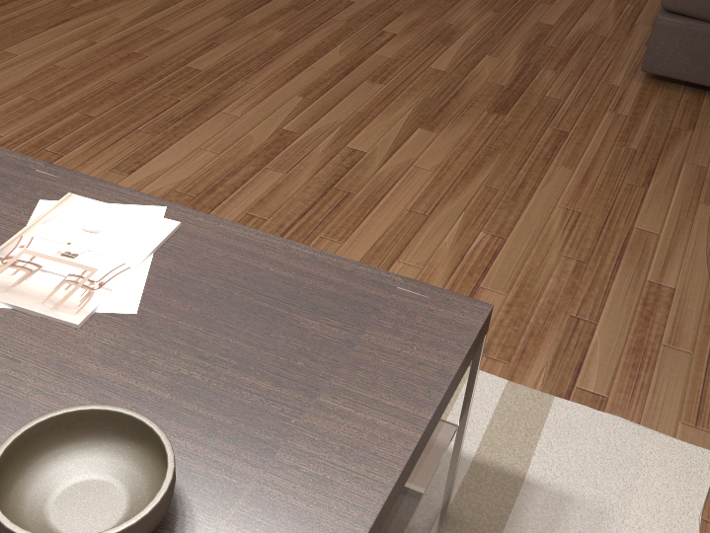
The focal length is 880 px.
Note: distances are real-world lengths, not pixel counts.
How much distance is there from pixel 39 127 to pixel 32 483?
226 centimetres

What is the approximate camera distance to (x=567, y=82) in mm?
3787

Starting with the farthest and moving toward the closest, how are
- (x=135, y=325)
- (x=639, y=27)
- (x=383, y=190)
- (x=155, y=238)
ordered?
(x=639, y=27) > (x=383, y=190) > (x=155, y=238) > (x=135, y=325)

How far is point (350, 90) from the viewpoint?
3549mm

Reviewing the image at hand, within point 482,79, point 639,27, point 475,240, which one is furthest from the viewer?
point 639,27

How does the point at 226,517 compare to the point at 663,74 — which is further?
the point at 663,74

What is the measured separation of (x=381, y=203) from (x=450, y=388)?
155 cm

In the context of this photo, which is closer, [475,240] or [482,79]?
[475,240]

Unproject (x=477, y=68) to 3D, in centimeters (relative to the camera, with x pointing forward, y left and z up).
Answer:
(384, -53, 86)

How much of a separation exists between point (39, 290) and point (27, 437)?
1.30 ft

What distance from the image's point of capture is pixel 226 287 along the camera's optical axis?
148 centimetres

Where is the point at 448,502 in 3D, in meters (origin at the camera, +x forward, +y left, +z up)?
(1.78, -0.19, -0.49)

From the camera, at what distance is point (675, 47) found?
370 cm

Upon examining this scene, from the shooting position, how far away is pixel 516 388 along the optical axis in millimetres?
2154

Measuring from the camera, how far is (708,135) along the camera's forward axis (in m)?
3.46

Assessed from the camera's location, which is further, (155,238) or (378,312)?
(155,238)

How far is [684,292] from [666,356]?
1.08ft

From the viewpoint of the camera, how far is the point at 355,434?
1226 millimetres

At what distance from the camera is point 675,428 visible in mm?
2091

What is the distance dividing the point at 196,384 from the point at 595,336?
4.58 feet

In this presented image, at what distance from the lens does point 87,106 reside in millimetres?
3255

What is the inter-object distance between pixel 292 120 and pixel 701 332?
1640mm

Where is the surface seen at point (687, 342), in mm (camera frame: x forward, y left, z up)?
(2371, -901, -205)
